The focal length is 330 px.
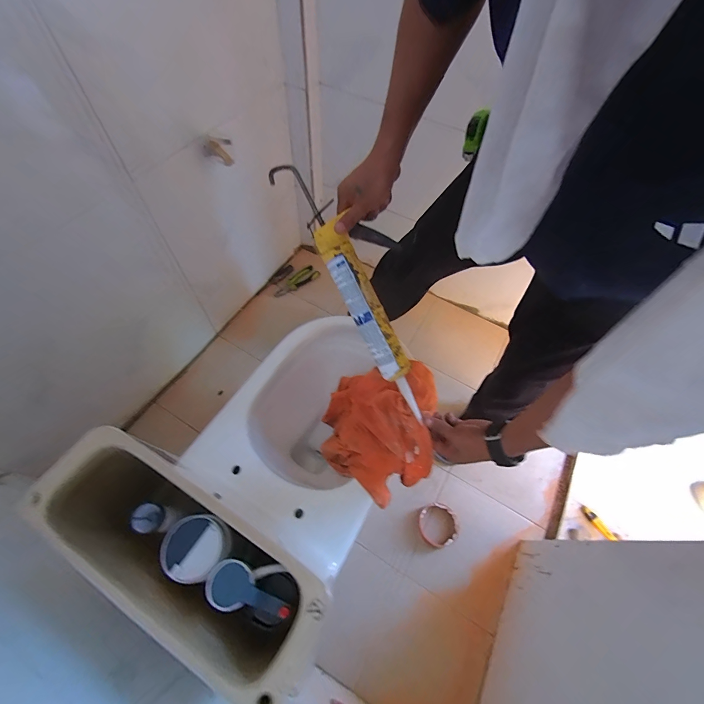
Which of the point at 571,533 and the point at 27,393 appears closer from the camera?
the point at 27,393

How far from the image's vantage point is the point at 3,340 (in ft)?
2.23

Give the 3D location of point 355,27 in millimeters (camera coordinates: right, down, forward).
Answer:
(8, -837, 861)

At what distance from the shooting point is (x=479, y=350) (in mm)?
1295

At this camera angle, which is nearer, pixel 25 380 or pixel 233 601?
pixel 233 601

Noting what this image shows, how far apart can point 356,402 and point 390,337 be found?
0.19 meters

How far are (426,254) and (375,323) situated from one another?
0.23 m

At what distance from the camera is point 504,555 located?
36.63 inches

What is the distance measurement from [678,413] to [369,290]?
403 mm

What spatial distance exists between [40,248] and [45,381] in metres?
0.31

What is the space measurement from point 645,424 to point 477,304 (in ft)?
3.94

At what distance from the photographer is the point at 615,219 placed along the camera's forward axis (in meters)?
0.32

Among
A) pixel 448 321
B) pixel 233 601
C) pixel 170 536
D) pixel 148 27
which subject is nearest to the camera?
pixel 233 601

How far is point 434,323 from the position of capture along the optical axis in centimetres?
133.4

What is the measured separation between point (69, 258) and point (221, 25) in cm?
60.8

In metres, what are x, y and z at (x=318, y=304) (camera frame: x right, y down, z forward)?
(-0.135, -0.188, 1.333)

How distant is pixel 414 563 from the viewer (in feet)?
2.99

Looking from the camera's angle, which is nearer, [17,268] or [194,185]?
[17,268]

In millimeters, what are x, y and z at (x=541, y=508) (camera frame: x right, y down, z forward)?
(566, 466, 997)

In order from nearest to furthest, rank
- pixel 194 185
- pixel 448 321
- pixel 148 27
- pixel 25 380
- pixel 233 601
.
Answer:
pixel 233 601 < pixel 148 27 < pixel 25 380 < pixel 194 185 < pixel 448 321

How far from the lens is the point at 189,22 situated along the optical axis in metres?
0.67

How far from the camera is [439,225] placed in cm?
63.2

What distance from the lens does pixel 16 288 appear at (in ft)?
2.20
